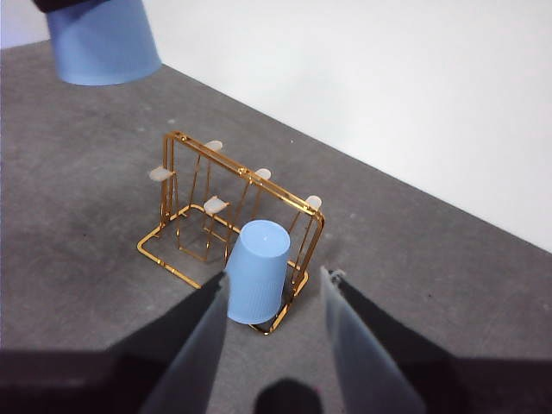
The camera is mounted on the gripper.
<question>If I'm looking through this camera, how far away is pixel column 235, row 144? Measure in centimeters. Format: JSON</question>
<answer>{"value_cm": 78.9}</answer>
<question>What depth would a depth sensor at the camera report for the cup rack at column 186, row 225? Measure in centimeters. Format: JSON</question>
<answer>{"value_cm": 59.9}</answer>
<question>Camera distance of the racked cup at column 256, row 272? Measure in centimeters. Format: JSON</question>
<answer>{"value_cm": 41.0}</answer>
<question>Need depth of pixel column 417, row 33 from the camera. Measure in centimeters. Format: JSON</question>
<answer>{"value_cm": 68.3}</answer>
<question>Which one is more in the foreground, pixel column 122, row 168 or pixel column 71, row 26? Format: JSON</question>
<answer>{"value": "pixel column 71, row 26"}</answer>
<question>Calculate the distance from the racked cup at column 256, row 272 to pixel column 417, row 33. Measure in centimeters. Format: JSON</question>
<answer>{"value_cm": 53.1}</answer>
